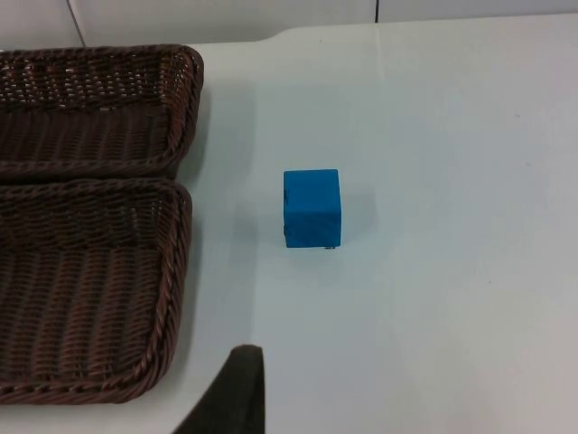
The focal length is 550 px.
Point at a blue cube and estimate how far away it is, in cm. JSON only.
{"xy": [311, 207], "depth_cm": 45.3}
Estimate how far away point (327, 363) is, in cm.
41.3
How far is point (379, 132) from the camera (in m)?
0.580
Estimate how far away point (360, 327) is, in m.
0.431
